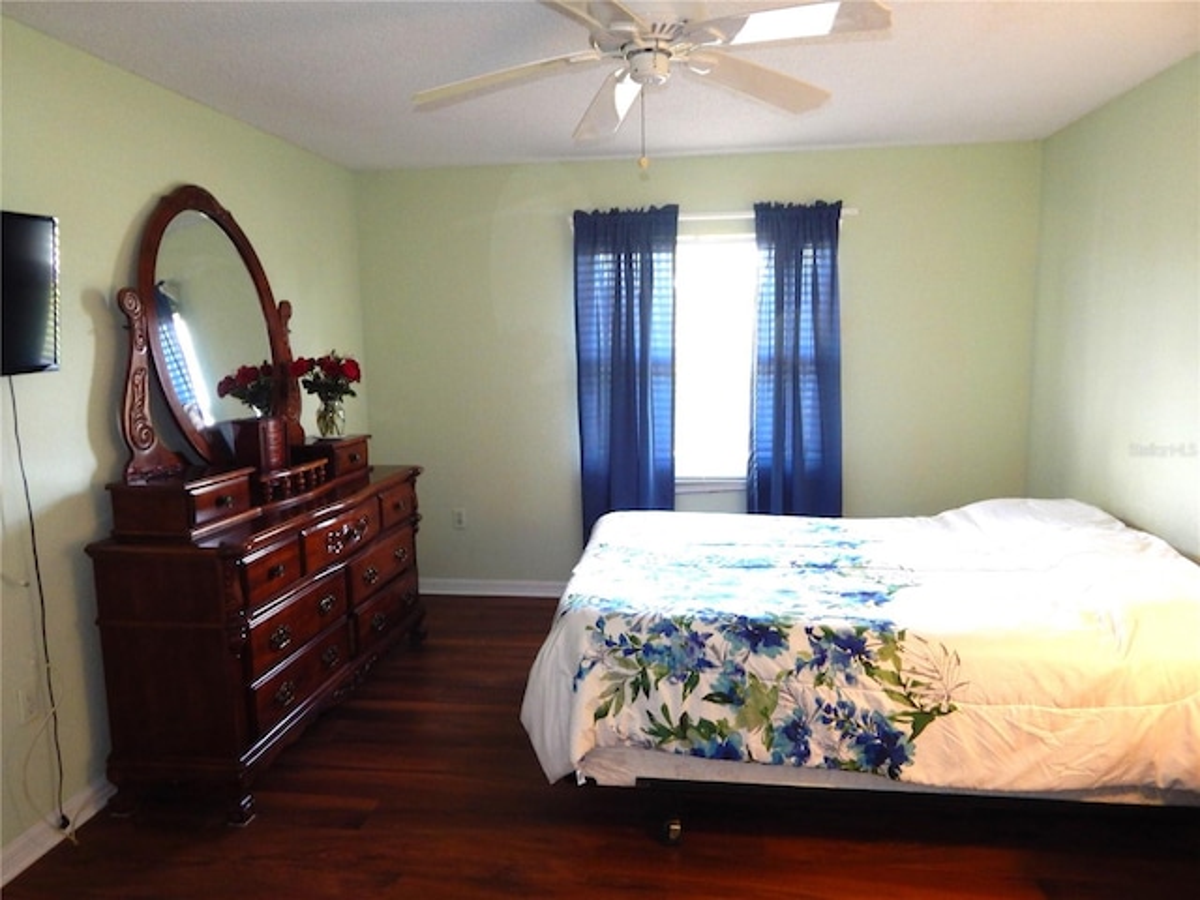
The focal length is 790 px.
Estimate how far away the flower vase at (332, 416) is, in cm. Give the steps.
Edges: (330, 400), (330, 438)
Physical size ≈ 17.0 cm
Apparent size = 438 − 400 = 38 px
Depth = focal length × physical size ÷ apparent size = 790 × 17.0 ÷ 38 = 353.4 cm
